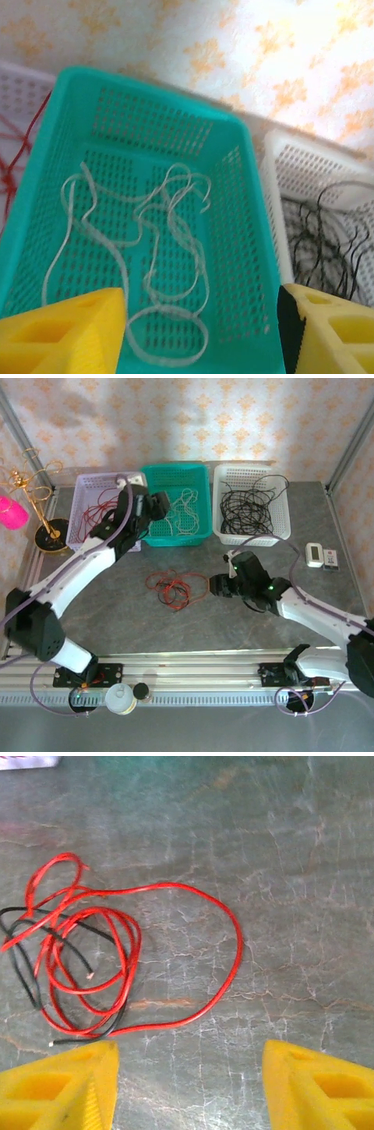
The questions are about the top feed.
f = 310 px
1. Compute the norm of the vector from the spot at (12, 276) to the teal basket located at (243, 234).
24.6 centimetres
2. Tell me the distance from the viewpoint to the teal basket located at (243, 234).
37.4 centimetres
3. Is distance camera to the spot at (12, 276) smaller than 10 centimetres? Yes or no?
No
